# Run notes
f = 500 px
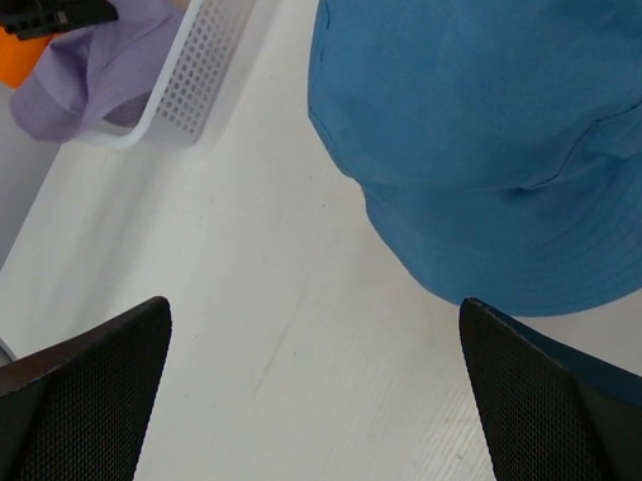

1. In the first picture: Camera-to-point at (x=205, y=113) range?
582 mm
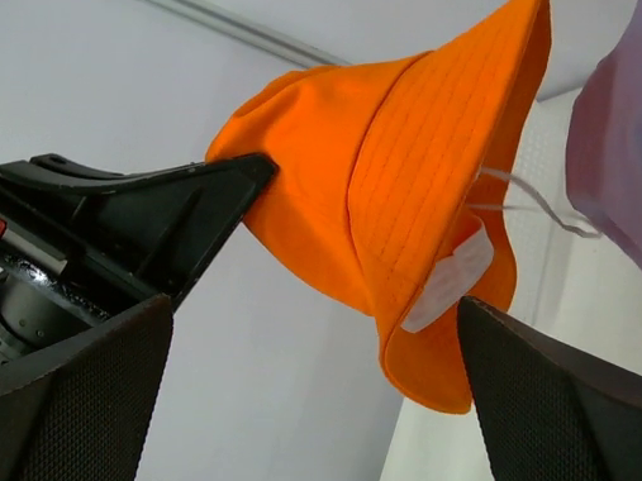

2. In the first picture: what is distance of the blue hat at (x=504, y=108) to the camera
189 mm
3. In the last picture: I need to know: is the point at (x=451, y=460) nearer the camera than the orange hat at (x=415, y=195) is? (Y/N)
N
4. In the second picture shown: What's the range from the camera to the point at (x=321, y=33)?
755 mm
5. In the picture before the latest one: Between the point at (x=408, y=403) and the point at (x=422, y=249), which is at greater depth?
the point at (x=408, y=403)
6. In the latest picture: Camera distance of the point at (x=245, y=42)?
797 mm
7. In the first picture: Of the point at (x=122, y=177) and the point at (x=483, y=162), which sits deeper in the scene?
the point at (x=122, y=177)
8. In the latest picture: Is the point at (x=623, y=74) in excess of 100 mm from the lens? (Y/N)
Y
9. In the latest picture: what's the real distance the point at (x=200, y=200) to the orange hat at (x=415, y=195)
102 mm
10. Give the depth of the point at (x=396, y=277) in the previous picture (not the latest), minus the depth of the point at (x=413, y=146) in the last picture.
265 mm
